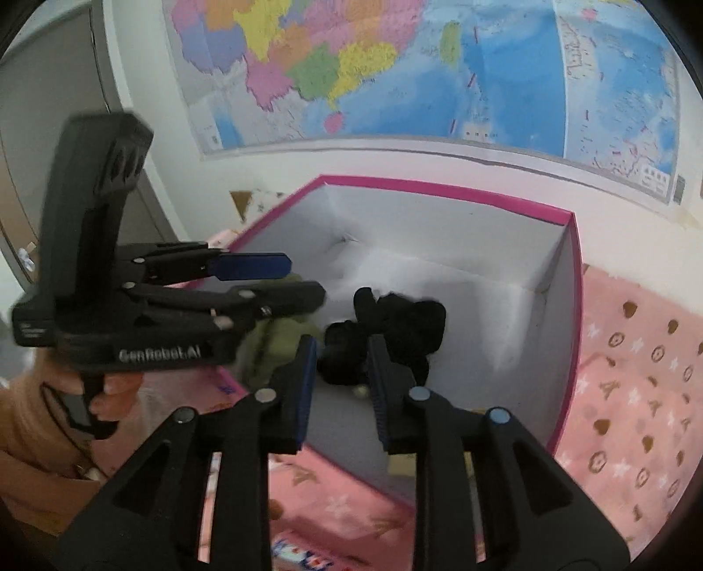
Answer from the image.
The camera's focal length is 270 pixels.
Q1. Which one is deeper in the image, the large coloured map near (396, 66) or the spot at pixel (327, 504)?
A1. The large coloured map near (396, 66).

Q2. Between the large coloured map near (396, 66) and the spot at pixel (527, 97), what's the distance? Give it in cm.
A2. 13.5 centimetres.

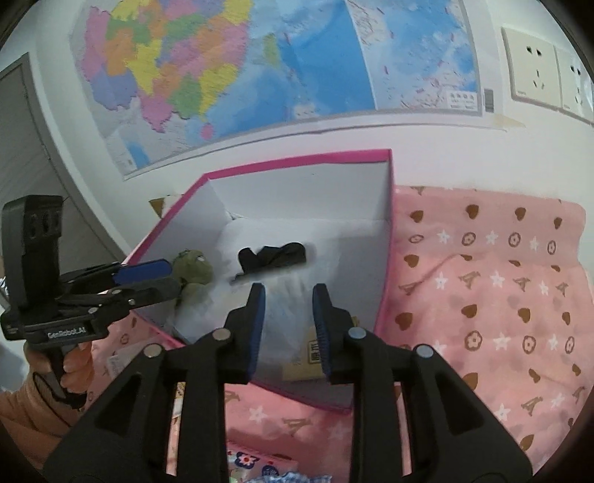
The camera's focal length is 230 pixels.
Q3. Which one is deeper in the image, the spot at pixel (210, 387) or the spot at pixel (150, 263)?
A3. The spot at pixel (150, 263).

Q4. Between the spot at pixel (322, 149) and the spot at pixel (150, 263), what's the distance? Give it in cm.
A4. 25.1 centimetres.

